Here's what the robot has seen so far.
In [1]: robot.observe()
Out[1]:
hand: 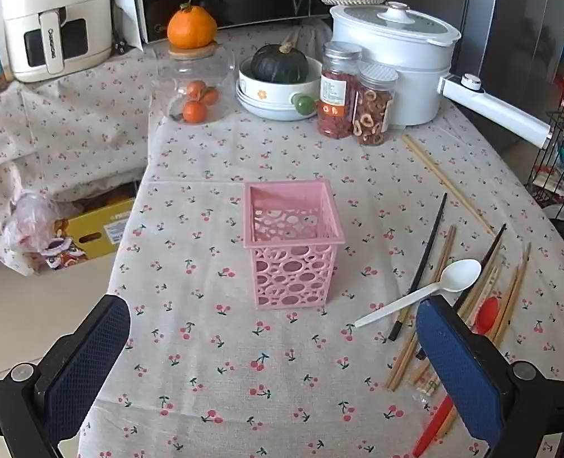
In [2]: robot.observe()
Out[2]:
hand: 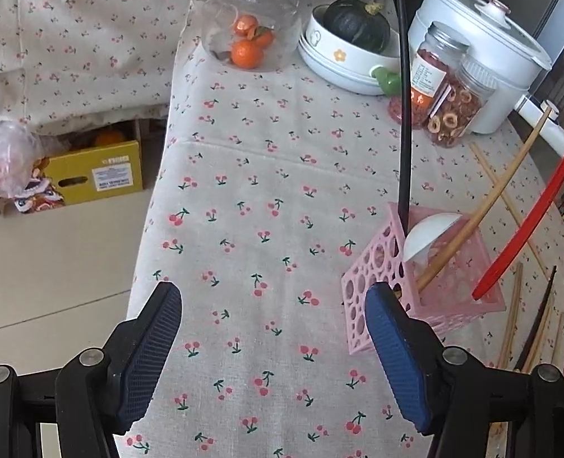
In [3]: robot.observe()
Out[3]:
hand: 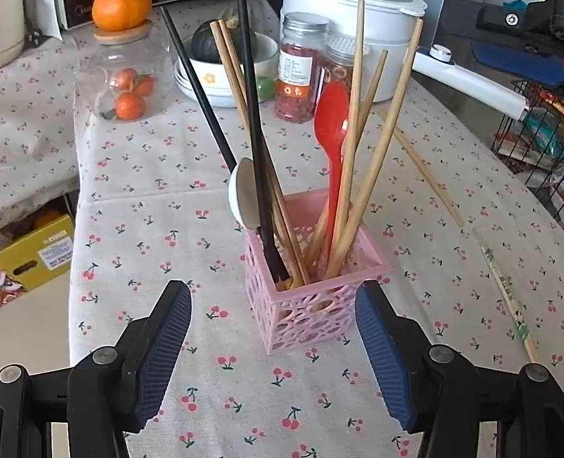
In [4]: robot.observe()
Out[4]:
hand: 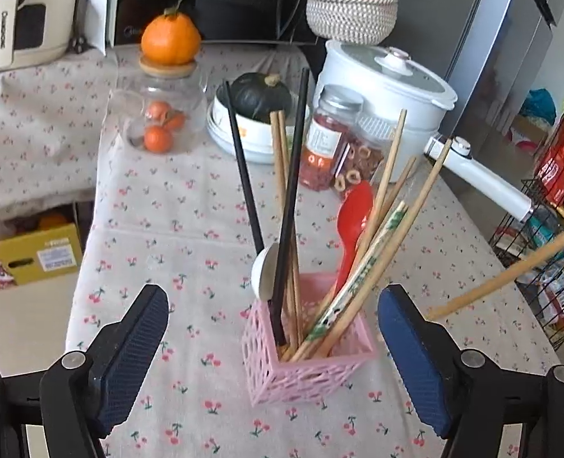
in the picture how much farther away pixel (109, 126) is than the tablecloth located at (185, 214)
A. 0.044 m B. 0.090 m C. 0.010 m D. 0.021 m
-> B
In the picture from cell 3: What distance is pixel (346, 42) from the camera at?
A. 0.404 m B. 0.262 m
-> A
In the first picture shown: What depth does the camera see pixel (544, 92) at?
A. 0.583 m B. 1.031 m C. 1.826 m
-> B
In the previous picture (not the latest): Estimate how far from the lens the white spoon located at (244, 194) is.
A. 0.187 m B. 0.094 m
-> A
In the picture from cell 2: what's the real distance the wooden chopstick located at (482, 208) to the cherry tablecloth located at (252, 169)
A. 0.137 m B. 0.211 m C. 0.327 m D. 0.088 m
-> B
